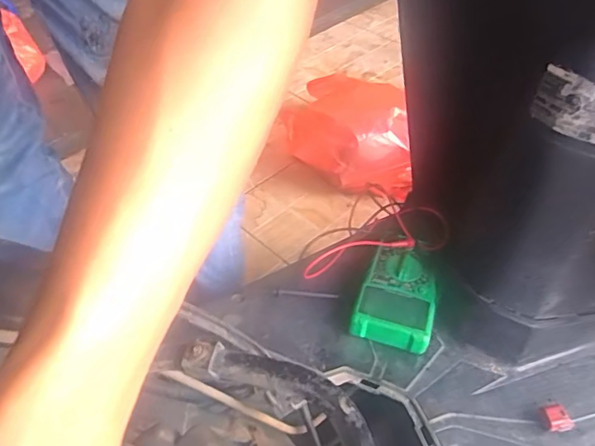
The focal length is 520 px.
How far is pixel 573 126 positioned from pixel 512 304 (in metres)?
0.18

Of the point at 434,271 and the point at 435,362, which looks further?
the point at 434,271

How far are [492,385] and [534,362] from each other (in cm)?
5.7

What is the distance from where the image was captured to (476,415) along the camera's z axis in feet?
1.51

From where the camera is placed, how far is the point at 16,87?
52.3 cm

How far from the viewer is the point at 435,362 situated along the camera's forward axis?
50.6 centimetres

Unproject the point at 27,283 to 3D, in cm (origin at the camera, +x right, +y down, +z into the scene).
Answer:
(-15.8, 3.6, 31.3)

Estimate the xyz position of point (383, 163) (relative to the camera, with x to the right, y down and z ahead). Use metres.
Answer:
(0.182, -0.125, 1.089)

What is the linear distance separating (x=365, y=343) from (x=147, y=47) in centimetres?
38.6

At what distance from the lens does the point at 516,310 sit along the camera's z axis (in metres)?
0.48

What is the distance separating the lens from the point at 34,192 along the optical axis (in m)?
0.57

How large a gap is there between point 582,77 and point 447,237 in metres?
0.22

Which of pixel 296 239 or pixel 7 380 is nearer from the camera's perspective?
pixel 7 380

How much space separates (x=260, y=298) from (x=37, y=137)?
0.29 meters

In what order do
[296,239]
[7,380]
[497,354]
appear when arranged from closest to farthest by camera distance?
[7,380]
[497,354]
[296,239]

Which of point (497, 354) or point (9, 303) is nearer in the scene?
point (9, 303)

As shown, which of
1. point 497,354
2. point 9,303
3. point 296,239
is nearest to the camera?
point 9,303

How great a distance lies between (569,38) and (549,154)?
0.296ft

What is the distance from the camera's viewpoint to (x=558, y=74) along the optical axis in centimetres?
38.7

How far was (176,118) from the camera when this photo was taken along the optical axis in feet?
0.65

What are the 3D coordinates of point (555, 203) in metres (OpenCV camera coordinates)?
(0.219, -0.016, 0.427)

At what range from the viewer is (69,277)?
0.623 feet

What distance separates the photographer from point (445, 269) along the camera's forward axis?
21.49 inches
